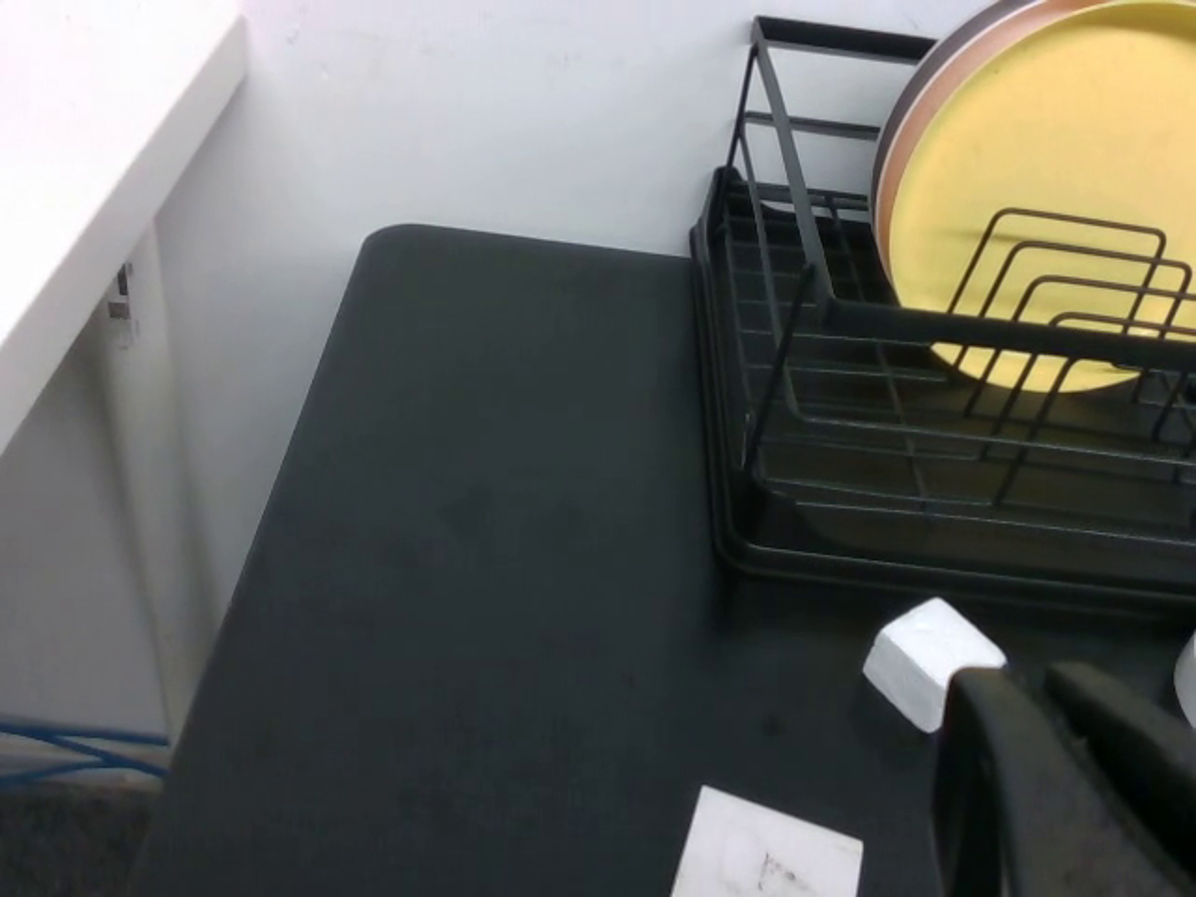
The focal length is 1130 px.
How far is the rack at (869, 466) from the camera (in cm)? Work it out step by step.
True size ≈ 25.0 cm
Opposite edges: (695, 299), (1184, 327)
Apparent size = √((1184 - 695)² + (327 - 299)²) = 490 px
Depth = focal length · true size / apparent size = 1130 · 25.0 / 490 = 57.7 cm
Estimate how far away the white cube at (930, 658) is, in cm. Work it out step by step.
True size ≈ 4.2 cm
Opposite edges: (889, 700), (967, 622)
Apparent size = √((967 - 889)² + (700 - 622)²) = 110 px
Depth = focal length · true size / apparent size = 1130 · 4.2 / 110 = 43.1 cm
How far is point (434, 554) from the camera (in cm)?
47.6
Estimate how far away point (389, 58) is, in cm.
66.4
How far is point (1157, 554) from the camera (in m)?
0.498
